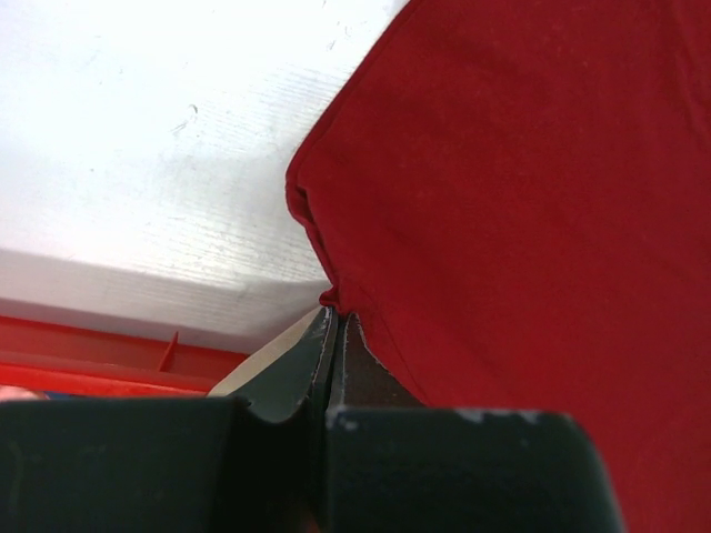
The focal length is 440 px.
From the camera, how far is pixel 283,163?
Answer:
27.9cm
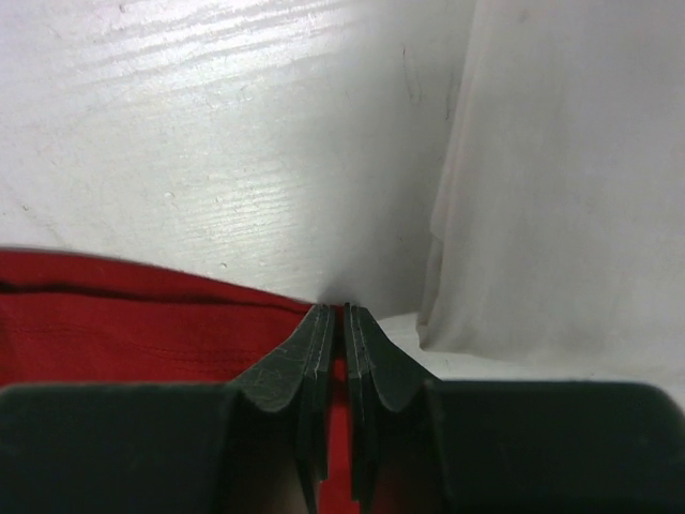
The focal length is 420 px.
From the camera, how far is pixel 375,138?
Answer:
11.6cm
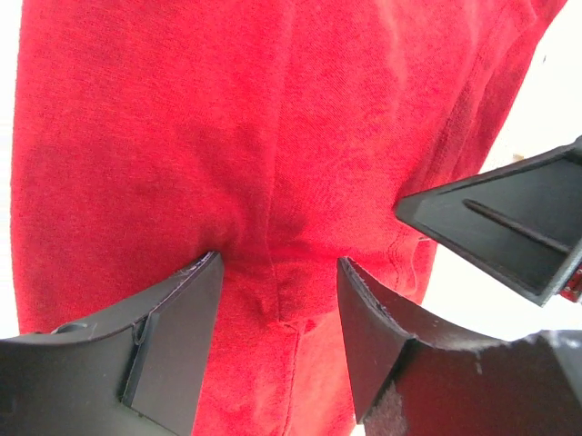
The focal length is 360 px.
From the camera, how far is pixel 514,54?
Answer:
21.0cm
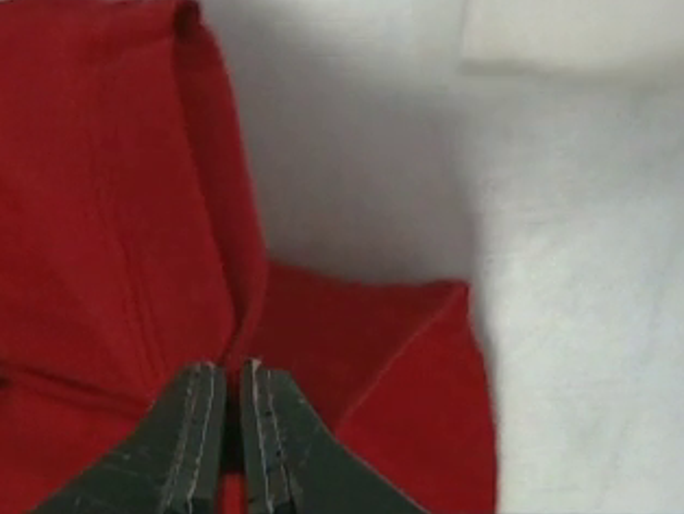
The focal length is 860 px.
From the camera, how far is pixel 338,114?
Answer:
29.4cm
